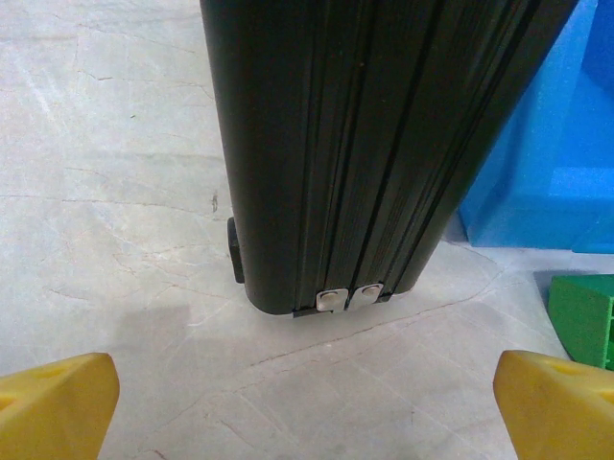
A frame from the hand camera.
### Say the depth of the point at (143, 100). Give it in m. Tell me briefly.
Around 0.235 m.

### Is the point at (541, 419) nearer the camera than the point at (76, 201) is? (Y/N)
Y

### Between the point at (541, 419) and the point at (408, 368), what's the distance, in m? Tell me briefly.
Roughly 0.068 m in a straight line.

